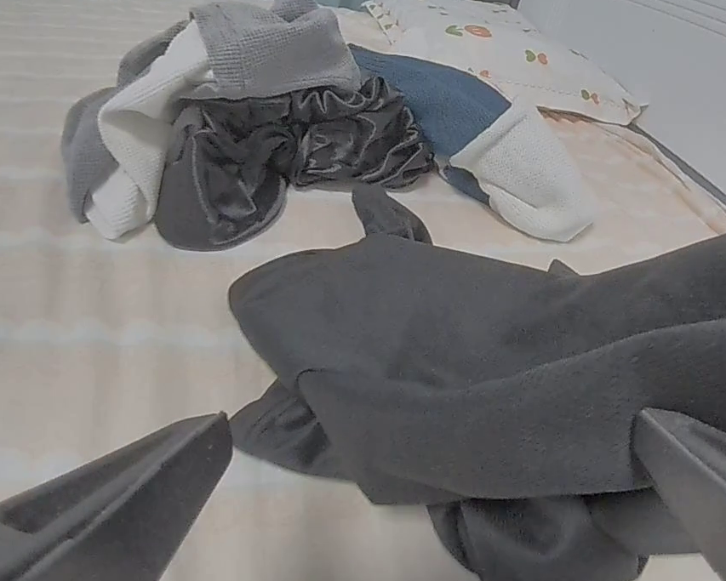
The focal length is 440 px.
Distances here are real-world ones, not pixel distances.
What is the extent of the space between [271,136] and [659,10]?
2.490 ft

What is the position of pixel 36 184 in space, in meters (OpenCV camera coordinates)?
(-0.259, -0.071, 0.303)

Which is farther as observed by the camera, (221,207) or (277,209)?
(277,209)

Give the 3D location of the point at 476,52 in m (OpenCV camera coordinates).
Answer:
(0.178, -0.383, 0.628)

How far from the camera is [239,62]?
0.261 metres

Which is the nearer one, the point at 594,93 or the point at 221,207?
the point at 221,207

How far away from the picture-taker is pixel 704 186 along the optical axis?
1.794 feet

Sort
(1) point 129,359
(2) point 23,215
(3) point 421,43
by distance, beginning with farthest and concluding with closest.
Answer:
(3) point 421,43 > (2) point 23,215 > (1) point 129,359

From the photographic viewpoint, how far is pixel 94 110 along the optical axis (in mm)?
290

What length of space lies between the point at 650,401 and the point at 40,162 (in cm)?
42.8

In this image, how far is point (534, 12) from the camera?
0.972m

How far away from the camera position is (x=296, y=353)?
213 millimetres

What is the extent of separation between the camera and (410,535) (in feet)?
0.622

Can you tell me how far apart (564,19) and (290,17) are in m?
0.869

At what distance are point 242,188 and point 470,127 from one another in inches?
8.00

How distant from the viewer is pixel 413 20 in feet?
2.542

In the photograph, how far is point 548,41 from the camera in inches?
26.80

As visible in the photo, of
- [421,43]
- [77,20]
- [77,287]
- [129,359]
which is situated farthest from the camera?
[77,20]

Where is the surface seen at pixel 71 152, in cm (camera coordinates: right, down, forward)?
(-22.5, -9.4, 29.8)

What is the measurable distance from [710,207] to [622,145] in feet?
0.617

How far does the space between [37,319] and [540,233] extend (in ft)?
1.262

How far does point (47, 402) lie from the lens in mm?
197

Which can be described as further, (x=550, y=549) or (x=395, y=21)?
(x=395, y=21)
